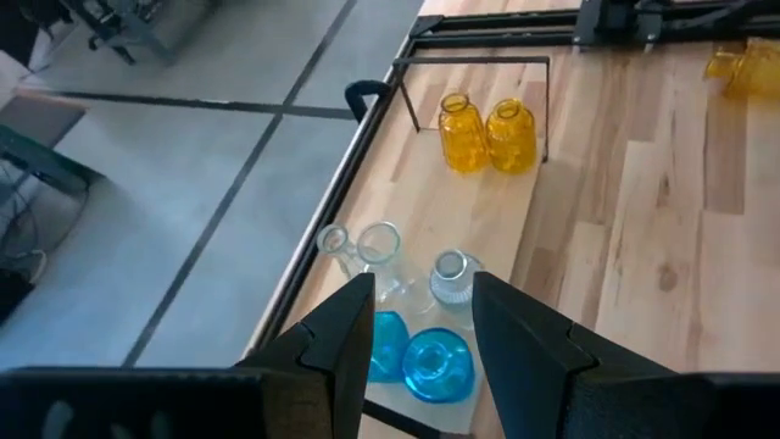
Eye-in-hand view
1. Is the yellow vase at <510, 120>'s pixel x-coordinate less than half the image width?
no
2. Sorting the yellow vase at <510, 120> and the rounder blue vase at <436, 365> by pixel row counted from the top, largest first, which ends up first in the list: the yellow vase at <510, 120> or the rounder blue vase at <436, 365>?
the rounder blue vase
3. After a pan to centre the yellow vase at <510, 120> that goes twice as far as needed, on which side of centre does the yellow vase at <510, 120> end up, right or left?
left
